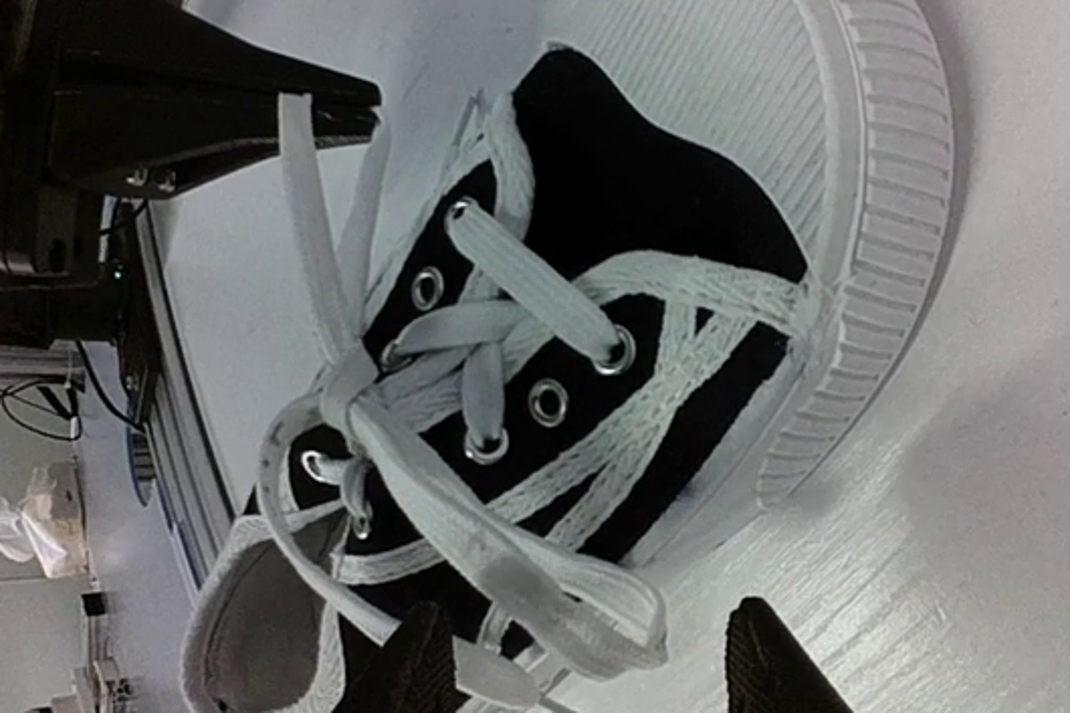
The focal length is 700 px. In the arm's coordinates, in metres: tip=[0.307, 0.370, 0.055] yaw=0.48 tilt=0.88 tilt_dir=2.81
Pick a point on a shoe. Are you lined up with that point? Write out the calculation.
Shoe: pixel (657, 285)
Spot straight below the gripper: (777, 543)
Error right in the picture ≈ 0.001 m
Error up in the picture ≈ 0.051 m
Picture right, in the arm's axes = (cos(yaw), sin(yaw)) = (cos(0.48), sin(0.48)) = (0.887, 0.462)
Picture up, in the arm's axes = (-sin(yaw), cos(yaw)) = (-0.462, 0.887)
Move = error right × picture right + error up × picture up = 0.001 × (0.887, 0.462) + 0.051 × (-0.462, 0.887) = (-0.023, 0.046) m
Goal = tip + move = (0.307, 0.370) + (-0.023, 0.046) = (0.284, 0.416) m
Length of the move = √((-0.023)² + 0.046²) = 0.051 m
Lined up (within 0.02 m)? 0.051 ≥ 0.02, so no
